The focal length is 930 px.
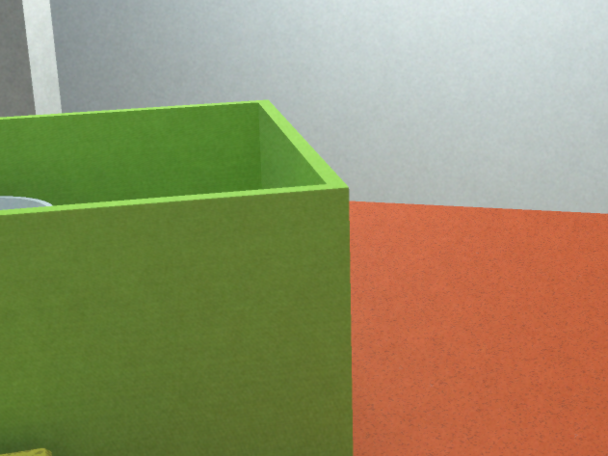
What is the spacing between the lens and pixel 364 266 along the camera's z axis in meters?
0.61

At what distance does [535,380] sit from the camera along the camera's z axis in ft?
1.49

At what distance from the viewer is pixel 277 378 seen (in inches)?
14.25

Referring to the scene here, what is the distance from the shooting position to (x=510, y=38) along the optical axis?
2.86m

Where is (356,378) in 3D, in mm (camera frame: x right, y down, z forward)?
(26, 74, 459)

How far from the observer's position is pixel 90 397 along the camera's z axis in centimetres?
35.0

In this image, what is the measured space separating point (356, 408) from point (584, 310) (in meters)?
0.17

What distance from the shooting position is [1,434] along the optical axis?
0.35 m

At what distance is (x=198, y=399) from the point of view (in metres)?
0.36

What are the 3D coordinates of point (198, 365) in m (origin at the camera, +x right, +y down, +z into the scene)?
(-0.040, 0.053, 0.354)

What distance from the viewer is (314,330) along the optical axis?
0.36 meters

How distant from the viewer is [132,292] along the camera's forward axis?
341mm

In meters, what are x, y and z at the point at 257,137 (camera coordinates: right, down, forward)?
(-0.026, -0.052, 0.530)

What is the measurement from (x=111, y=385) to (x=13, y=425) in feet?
0.13
